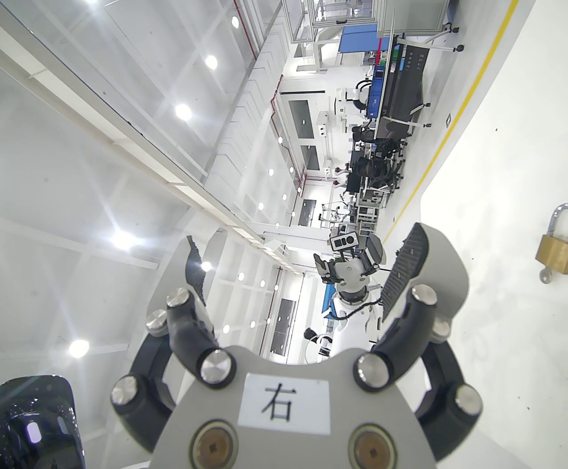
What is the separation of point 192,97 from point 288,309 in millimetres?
5627

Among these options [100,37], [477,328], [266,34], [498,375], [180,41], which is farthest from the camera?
[266,34]

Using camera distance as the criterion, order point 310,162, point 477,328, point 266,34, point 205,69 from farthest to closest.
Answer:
point 310,162, point 266,34, point 205,69, point 477,328

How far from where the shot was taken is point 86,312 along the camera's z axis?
8.234 ft

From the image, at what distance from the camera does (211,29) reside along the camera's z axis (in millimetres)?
3541

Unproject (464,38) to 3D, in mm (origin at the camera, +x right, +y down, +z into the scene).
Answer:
(1745, -1832, 1929)

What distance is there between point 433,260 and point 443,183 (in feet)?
2.078

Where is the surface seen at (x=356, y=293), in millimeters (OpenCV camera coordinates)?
(148, 150, 454)

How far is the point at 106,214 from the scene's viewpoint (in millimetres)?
2644

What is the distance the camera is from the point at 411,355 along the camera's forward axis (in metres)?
0.063

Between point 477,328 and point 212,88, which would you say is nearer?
point 477,328

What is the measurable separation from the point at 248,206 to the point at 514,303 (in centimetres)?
484.2

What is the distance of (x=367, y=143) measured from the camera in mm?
4542

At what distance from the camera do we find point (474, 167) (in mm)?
430

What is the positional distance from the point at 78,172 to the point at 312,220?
4.900m

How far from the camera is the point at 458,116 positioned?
2.018 metres

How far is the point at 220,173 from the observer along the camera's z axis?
12.900ft

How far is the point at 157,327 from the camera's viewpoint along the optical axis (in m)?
0.074

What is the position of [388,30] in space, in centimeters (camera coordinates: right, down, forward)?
(120.2, -230.0, 240.8)

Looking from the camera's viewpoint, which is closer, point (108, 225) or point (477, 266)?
point (477, 266)

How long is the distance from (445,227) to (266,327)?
6.450m

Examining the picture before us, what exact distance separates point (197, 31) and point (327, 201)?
4.554 m

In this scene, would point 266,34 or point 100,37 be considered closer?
point 100,37
